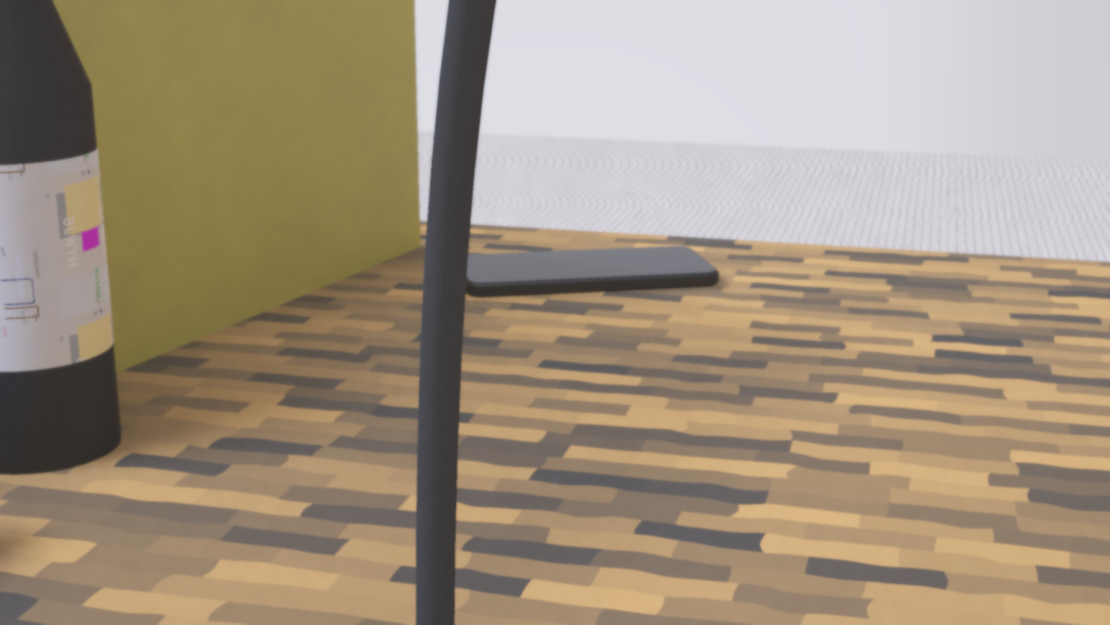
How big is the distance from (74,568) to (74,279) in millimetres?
117

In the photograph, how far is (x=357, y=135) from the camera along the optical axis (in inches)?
31.83

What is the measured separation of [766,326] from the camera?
2.377 feet

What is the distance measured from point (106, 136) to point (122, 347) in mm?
95

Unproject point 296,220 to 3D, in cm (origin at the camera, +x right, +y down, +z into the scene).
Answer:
(-13.6, -4.9, 76.5)

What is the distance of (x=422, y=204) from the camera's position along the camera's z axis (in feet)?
13.640

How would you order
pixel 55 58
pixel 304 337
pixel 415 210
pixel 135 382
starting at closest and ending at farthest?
pixel 55 58, pixel 135 382, pixel 304 337, pixel 415 210

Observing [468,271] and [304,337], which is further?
[468,271]

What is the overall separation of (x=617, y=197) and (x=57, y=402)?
3.765 metres

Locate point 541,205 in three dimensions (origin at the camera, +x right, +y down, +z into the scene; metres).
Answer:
(-0.039, -0.303, 4.140)

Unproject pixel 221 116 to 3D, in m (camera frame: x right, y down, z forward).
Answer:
(-0.160, -0.094, 0.698)

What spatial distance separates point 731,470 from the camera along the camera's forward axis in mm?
542

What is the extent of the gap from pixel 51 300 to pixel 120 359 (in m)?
0.132

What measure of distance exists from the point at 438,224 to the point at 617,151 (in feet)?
15.746

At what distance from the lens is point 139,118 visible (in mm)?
646

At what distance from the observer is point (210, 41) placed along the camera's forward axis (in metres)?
0.684

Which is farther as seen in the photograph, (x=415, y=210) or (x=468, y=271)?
(x=415, y=210)

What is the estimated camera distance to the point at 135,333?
0.660 meters

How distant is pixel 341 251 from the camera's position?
80.8cm

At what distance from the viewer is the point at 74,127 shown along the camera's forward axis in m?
0.520

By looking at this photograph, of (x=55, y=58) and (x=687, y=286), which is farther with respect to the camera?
(x=687, y=286)

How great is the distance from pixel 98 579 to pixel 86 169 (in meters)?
0.156

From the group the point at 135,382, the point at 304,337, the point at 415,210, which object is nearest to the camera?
the point at 135,382
